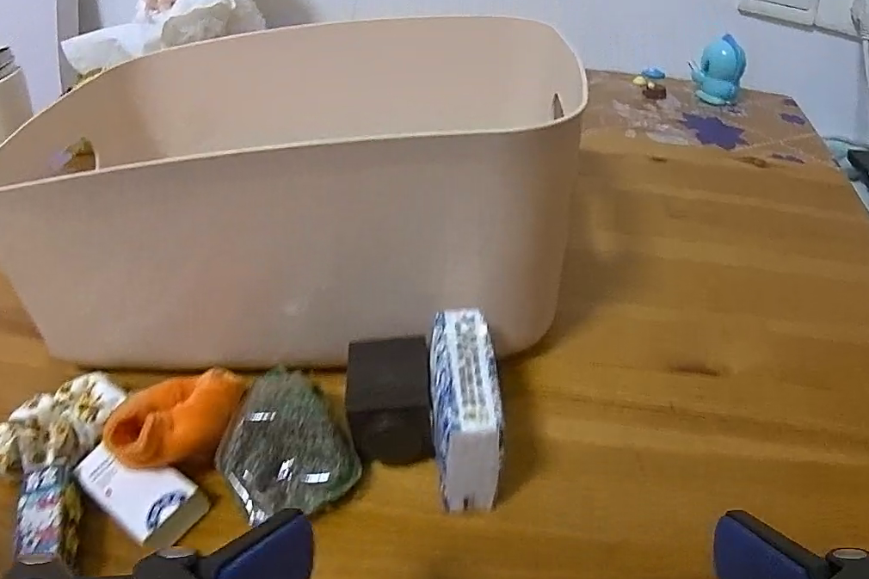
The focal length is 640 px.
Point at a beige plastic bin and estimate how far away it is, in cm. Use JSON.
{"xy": [290, 196], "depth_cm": 21.0}
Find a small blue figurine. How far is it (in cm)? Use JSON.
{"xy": [720, 71], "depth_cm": 54.9}
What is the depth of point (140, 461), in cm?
21.4
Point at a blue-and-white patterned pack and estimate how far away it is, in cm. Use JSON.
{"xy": [466, 402], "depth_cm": 21.2}
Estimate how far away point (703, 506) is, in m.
0.238
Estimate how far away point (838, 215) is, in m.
0.420
